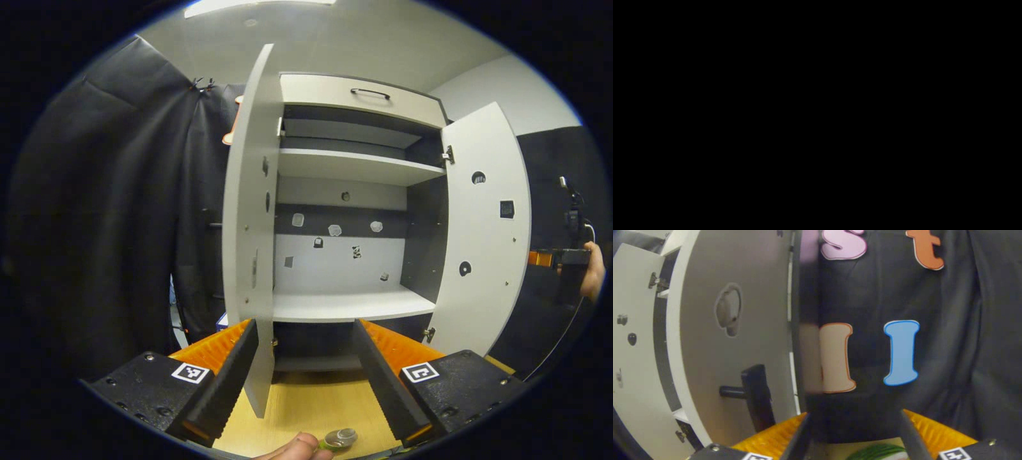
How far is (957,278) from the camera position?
2.014 feet

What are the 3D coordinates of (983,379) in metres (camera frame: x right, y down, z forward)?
(0.799, 0.205, 0.579)

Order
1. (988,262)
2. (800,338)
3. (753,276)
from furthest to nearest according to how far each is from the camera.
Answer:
(988,262) → (800,338) → (753,276)

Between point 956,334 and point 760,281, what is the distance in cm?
82.7

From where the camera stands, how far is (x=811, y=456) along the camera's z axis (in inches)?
13.94

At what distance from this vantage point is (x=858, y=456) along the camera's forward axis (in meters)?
0.536

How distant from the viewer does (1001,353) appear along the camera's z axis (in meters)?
0.476

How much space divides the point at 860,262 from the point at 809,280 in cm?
34.8

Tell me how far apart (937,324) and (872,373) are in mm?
393

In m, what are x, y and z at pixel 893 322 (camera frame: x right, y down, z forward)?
(0.305, -0.103, 0.672)

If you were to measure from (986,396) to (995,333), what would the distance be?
1.183 feet

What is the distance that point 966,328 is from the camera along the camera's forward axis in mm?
633

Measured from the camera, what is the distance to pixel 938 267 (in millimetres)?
618

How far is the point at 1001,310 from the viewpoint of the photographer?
46.8 cm

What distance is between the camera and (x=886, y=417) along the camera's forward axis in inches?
28.73

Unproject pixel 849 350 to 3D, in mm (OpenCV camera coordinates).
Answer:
(127, 23, 698)

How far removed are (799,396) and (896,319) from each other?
0.542 metres

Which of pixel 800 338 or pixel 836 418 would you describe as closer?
pixel 800 338

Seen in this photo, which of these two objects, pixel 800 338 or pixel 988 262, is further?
pixel 988 262

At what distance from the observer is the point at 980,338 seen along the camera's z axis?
61.8 centimetres

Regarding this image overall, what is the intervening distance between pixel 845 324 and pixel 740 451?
64.4 centimetres

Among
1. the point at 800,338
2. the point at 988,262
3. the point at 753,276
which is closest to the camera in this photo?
the point at 753,276

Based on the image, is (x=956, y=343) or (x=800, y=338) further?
(x=956, y=343)
